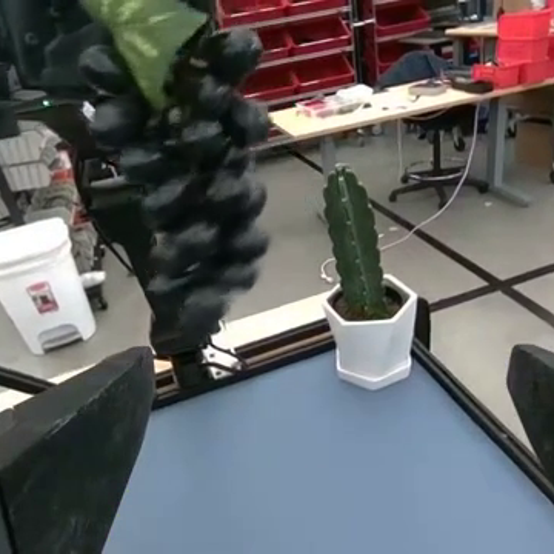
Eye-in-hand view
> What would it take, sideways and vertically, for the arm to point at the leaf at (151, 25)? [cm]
left 5.9 centimeters; up 8.0 centimeters
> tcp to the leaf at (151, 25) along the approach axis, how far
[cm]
10.7 centimeters
